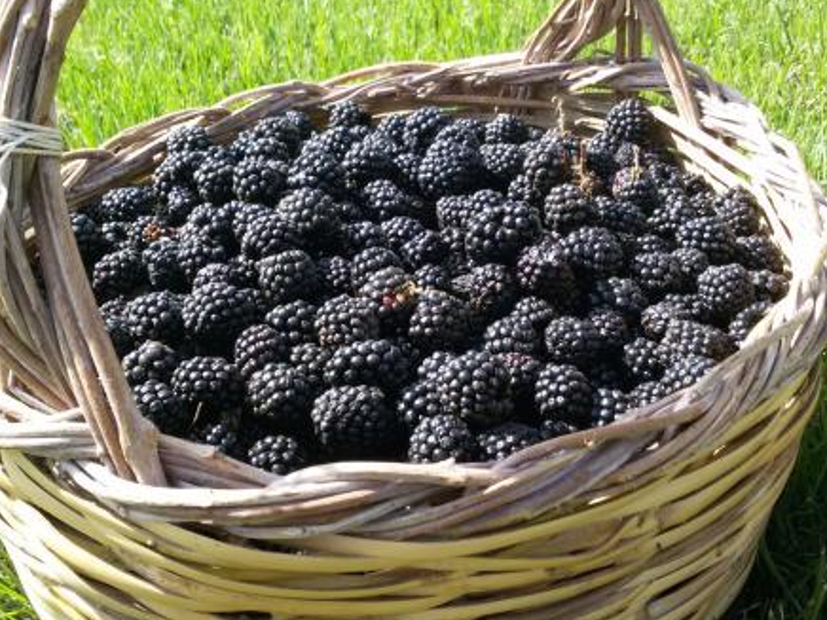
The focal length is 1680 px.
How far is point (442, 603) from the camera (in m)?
0.439
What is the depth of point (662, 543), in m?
0.461
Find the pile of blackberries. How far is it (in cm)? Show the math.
Pixel: (420, 281)
Opposite edges: (95, 292), (784, 270)
Apparent size = sqrt((784 - 95)^2 + (292 - 270)^2) = 689 px
Physical size ≈ 22.6 cm
Distance = focal length * physical size / apparent size = 1680 * 22.6 / 689 = 55.1 cm
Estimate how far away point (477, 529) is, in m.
0.427
